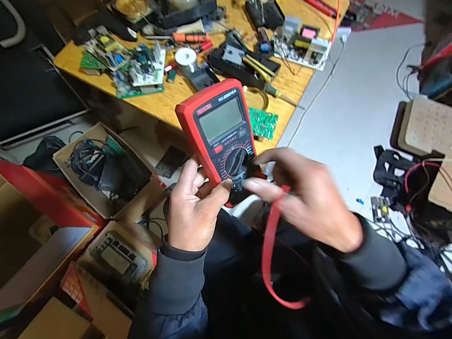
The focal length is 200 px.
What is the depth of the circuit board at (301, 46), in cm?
55.7
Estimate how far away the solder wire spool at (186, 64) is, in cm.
52.6
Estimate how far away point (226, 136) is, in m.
0.283
